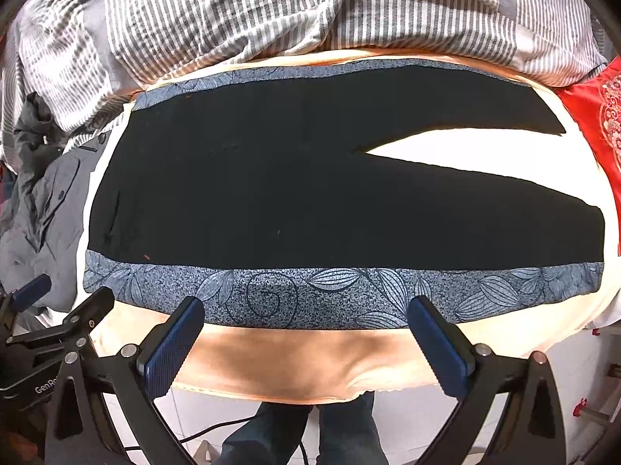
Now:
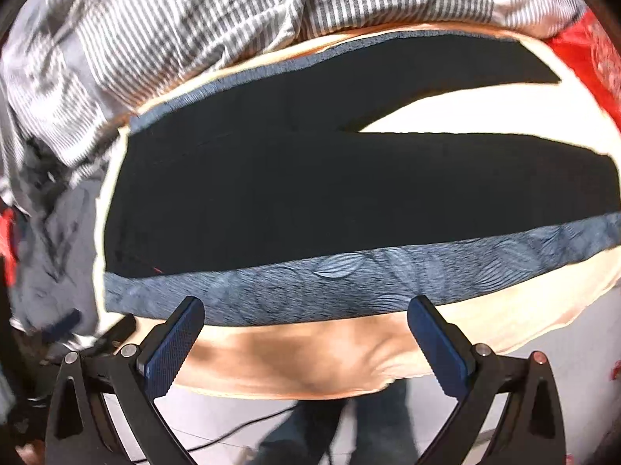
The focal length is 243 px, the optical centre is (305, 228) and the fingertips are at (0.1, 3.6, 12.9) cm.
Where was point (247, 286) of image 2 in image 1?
[241, 287]
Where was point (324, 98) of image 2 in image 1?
[339, 113]
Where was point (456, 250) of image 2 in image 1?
[444, 278]
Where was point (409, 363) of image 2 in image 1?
[383, 377]
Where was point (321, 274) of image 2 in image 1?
[316, 285]
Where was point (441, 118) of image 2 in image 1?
[448, 152]
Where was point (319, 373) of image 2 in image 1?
[301, 379]
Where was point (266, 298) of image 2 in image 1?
[258, 301]
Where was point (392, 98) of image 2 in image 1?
[405, 126]
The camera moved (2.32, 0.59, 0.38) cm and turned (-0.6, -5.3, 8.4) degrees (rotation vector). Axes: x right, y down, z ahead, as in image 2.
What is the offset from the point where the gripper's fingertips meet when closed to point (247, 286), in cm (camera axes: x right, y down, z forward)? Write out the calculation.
Same point in image 1: (241, 287)
Lens distortion: small
Corrected for the turn = (241, 287) rotated by (0.6, 5.3, -8.4) degrees = (273, 290)
Shift in x = 273 - 247 = 26 px
Pixels from centre = 273 - 305 = -32 px
Depth = (focal length · move right - pixels from centre · move ahead) / shift = (243 · 2.32 - (-32) · 0.38) / 26 = (563.76 - (-12.16)) / 26 = 575.92 / 26 = 22.2 cm
Right of the camera ≈ -5.5 cm
Down from the camera ≈ 5.5 cm
Offset = (right, down, depth) - fingertips = (-5.5, 5.5, 22.2) - (0.1, 3.6, 12.9) = (-5.6, 1.9, 9.3) cm
Is that point where the fingertips would close? no
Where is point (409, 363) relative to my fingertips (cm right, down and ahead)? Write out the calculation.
Same point in image 1: (383, 377)
Lens distortion: too large to triangulate
Depth by eye ≈ 18.9 cm
Right of the camera ≈ 9.9 cm
Down from the camera ≈ 12.8 cm
Offset = (right, down, depth) - fingertips = (9.9, 12.8, 18.9) - (0.1, 3.6, 12.9) = (9.8, 9.2, 6.0) cm
Is that point where the fingertips would close? no
